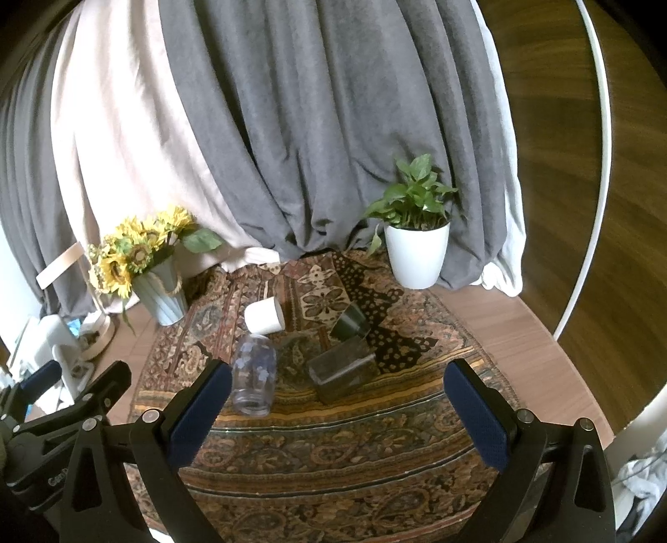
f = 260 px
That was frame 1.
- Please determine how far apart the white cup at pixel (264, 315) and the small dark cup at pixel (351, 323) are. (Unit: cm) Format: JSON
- {"value_cm": 15.9}
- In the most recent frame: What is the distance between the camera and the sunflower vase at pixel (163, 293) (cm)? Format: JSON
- {"value_cm": 49.5}
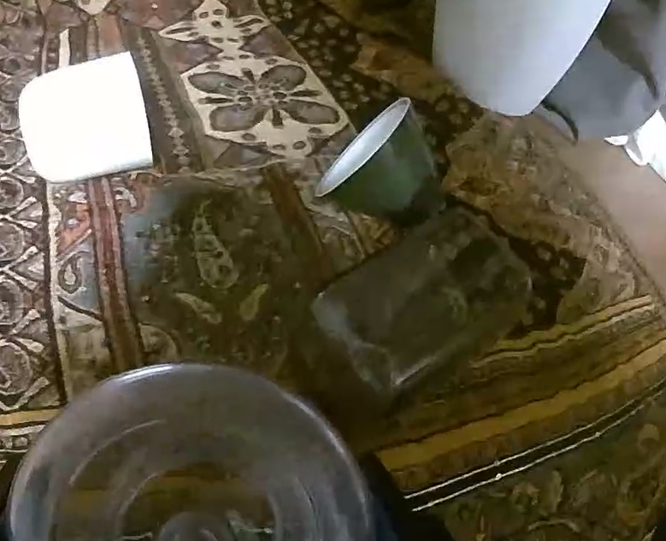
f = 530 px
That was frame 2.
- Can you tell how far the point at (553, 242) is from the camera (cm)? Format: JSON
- {"value_cm": 33.9}
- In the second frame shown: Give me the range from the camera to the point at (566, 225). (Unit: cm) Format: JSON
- {"value_cm": 35.5}
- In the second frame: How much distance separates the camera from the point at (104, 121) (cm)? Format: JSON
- {"value_cm": 24.0}
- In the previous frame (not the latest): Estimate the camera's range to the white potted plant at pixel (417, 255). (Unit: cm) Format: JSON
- {"value_cm": 49.1}
